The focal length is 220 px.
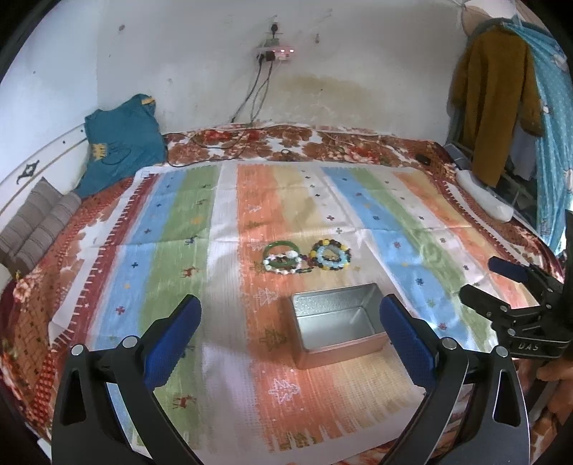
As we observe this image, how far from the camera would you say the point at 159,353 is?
65 mm

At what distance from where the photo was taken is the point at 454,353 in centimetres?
5.4

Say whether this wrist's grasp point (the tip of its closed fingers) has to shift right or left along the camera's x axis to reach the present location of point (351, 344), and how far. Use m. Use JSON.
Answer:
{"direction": "right", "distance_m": 0.077}

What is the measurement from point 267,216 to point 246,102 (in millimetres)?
727

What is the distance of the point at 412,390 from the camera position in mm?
227

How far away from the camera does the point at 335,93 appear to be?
932mm

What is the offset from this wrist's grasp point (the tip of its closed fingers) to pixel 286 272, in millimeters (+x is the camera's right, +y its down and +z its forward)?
(-7, 35, 286)

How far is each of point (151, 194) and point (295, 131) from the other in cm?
71.5

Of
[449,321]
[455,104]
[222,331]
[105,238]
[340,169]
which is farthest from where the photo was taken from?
[455,104]

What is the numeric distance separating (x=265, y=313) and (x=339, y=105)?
107.1cm

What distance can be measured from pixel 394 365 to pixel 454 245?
452 mm

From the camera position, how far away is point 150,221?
1.606 ft

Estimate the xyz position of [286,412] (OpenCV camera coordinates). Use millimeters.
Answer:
(-5, 226, 215)

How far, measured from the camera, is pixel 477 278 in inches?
16.74

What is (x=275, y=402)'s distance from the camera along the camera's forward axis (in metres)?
0.225

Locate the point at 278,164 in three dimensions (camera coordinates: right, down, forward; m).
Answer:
(-0.045, -0.272, 0.800)

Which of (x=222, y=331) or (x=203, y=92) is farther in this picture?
(x=203, y=92)

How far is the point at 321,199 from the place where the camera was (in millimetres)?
626

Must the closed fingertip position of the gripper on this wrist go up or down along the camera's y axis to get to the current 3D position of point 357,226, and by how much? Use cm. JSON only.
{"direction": "up", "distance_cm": 5.8}

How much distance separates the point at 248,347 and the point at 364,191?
60.5cm

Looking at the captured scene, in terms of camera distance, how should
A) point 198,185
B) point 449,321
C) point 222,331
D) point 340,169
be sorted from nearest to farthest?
point 222,331 → point 449,321 → point 198,185 → point 340,169

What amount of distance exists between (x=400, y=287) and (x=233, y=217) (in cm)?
41.4

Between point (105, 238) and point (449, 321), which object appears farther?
point (105, 238)

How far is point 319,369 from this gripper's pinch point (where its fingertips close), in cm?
21.6

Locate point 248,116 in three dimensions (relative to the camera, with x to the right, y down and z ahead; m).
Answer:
(-0.211, -0.594, 0.968)

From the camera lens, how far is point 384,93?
941 millimetres

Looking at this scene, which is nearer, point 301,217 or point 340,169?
point 301,217
